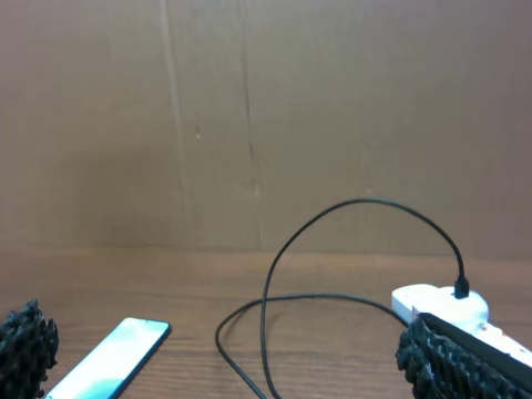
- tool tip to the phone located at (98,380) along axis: 20.0 cm
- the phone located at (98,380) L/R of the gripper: left
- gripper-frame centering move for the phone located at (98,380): left 15.2 cm; down 27.3 cm
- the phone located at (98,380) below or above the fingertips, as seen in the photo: below
